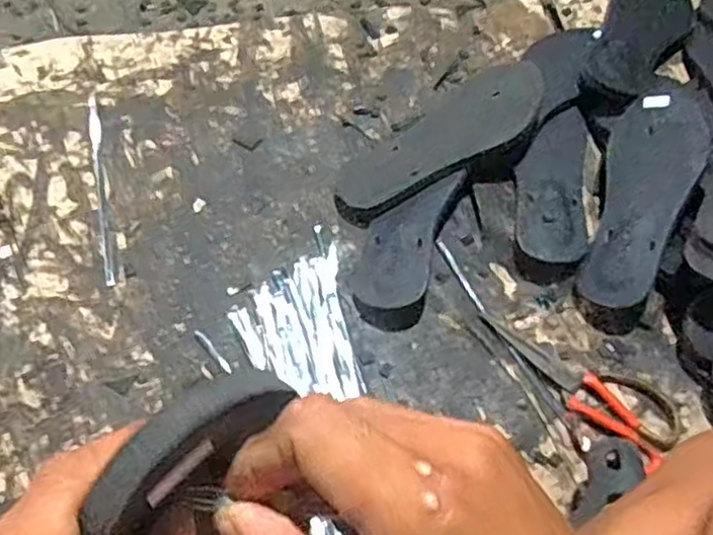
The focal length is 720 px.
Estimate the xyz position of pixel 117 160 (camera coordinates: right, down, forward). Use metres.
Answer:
(-0.250, -0.112, 0.753)

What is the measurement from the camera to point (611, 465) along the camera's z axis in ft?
1.87

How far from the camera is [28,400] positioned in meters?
0.64

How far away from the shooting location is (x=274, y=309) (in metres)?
0.68

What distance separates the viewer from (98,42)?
32.00 inches

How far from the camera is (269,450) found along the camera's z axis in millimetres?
216

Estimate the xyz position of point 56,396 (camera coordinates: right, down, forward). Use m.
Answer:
(-0.268, 0.115, 0.640)

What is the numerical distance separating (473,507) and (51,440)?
526 mm

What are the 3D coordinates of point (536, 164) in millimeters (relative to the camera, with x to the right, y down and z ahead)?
(185, -106, 740)

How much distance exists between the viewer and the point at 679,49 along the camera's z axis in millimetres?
794

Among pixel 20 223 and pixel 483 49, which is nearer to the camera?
pixel 20 223

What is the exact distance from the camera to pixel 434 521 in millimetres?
192

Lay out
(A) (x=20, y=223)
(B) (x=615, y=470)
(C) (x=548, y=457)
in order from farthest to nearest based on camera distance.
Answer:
(A) (x=20, y=223) > (C) (x=548, y=457) > (B) (x=615, y=470)

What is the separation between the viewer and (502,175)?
74.0cm

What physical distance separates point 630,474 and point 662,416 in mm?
122

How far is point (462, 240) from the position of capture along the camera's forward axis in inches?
28.70

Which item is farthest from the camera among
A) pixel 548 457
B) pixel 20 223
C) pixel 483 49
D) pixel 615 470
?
pixel 483 49

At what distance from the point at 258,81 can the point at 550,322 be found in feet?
1.34

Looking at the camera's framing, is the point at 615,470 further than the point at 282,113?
No

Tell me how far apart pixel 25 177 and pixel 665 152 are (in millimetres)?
646

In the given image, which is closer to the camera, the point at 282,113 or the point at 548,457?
the point at 548,457

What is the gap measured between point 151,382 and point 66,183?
23.9cm

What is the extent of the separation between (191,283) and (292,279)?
0.10 m
